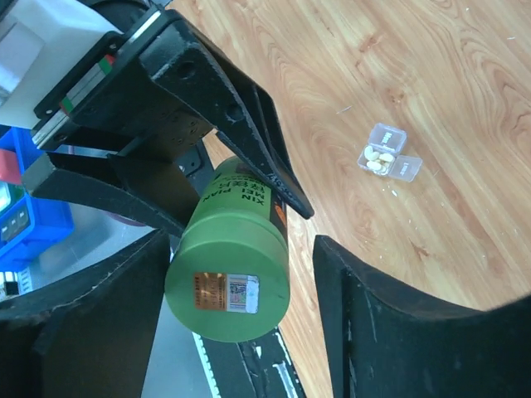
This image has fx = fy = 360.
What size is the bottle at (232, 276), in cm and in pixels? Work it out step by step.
Actual size ~ 7.4 cm
Opposite edges: (203, 336), (274, 192)
Size in pixels = sqrt((274 - 203)**2 + (336 - 192)**2) = 161 px
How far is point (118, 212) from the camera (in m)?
0.181
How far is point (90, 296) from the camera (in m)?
0.082
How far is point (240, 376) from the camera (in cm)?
48.2
